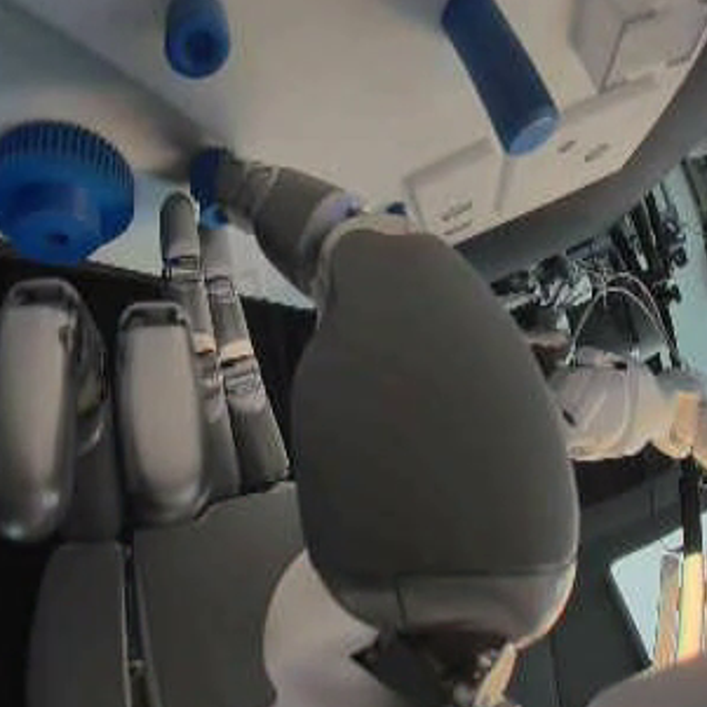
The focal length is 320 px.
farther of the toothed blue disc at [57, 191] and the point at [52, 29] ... the toothed blue disc at [57, 191]
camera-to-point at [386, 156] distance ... 14.2 cm
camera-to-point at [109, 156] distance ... 7.5 cm
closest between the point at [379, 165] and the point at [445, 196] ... the point at [379, 165]
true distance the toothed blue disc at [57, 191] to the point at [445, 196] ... 19.7 cm
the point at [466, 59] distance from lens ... 6.7 cm
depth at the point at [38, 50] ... 3.6 cm
